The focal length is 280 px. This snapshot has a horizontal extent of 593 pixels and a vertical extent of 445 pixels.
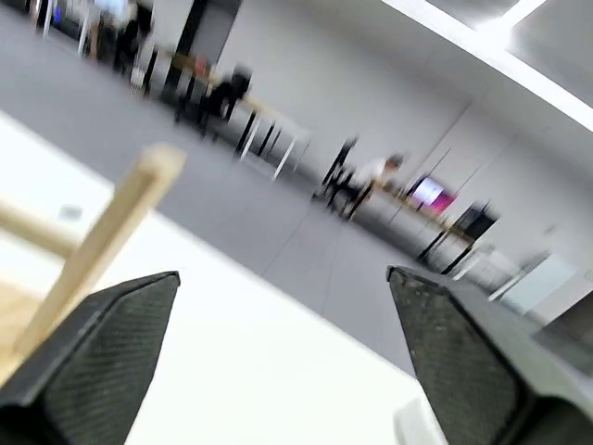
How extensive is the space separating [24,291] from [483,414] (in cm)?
38.2

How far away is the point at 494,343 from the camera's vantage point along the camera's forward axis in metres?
0.055

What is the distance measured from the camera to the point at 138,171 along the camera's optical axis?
0.153 meters

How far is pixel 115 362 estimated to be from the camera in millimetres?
65

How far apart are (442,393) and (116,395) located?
0.259 ft

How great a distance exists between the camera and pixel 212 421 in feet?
0.977

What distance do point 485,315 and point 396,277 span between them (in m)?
0.035

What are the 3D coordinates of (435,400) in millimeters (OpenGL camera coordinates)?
(37, -41, -74)

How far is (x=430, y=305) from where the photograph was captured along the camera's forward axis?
0.075 metres

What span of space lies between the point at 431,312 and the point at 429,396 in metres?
0.023

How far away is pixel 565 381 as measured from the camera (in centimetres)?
4.8

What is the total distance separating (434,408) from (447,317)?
26mm

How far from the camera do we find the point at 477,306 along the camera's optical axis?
0.212ft

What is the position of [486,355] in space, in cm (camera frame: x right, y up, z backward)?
(3.9, -2.2, -5.6)

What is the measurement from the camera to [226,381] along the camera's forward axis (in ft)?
1.110

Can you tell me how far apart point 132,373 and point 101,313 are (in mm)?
20

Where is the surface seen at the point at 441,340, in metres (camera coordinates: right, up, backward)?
(0.037, -0.024, -0.070)

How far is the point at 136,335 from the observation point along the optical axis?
74 millimetres
